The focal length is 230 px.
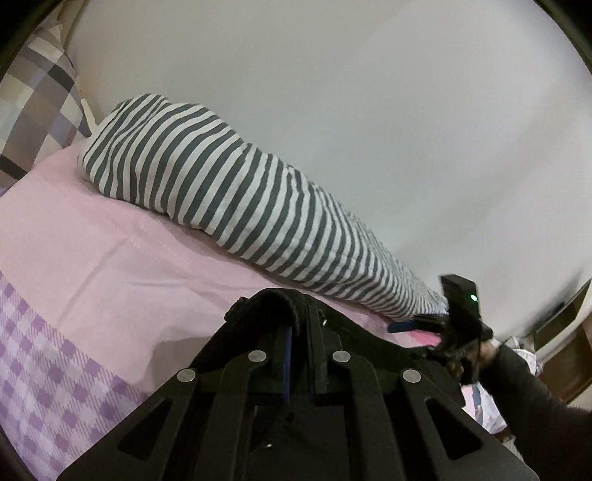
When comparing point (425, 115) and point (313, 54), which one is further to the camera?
point (425, 115)

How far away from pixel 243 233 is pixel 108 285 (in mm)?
147

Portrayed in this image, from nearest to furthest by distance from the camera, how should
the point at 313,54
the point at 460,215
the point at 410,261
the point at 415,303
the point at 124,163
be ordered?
1. the point at 124,163
2. the point at 313,54
3. the point at 415,303
4. the point at 460,215
5. the point at 410,261

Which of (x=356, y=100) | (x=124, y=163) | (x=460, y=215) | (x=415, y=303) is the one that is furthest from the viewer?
(x=460, y=215)

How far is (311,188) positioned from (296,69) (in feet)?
0.670

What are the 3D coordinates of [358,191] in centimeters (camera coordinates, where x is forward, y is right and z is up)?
(41.6, 11.7, 9.3)

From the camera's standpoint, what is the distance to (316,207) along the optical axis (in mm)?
284

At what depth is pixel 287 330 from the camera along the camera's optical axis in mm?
93

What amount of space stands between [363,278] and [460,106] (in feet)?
1.249

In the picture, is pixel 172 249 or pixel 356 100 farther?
pixel 356 100

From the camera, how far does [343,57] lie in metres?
0.275

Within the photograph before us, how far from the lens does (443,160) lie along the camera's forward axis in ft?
1.201

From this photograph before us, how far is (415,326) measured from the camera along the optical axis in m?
0.326

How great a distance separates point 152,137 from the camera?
187 mm

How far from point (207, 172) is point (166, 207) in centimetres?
5.8

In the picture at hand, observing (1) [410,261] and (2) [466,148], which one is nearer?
(2) [466,148]

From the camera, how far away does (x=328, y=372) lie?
0.070 m

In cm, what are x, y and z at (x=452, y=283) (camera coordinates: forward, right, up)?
(25.6, 21.3, -5.6)

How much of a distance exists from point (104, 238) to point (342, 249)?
0.897 ft

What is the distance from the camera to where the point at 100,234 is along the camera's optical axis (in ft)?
0.554

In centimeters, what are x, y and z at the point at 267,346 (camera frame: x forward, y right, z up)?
(8.3, -1.1, -4.2)

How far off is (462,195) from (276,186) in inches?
16.50

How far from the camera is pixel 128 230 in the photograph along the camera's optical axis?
194 millimetres
